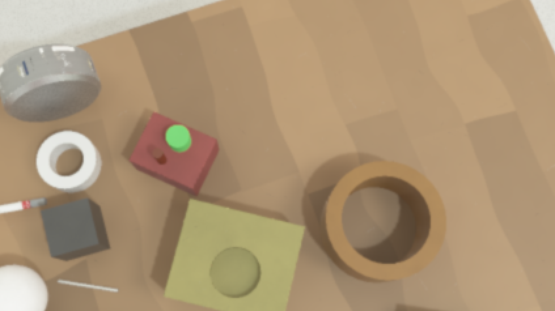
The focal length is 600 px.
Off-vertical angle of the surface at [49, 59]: 70°
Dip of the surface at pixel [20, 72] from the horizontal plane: 16°
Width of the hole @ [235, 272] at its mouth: 4cm
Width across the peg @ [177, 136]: 2cm
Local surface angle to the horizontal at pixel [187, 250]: 0°
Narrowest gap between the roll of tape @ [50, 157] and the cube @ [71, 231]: 2cm
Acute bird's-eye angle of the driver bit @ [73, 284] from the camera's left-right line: 9°
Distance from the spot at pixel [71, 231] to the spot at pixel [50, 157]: 8cm
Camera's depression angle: 75°
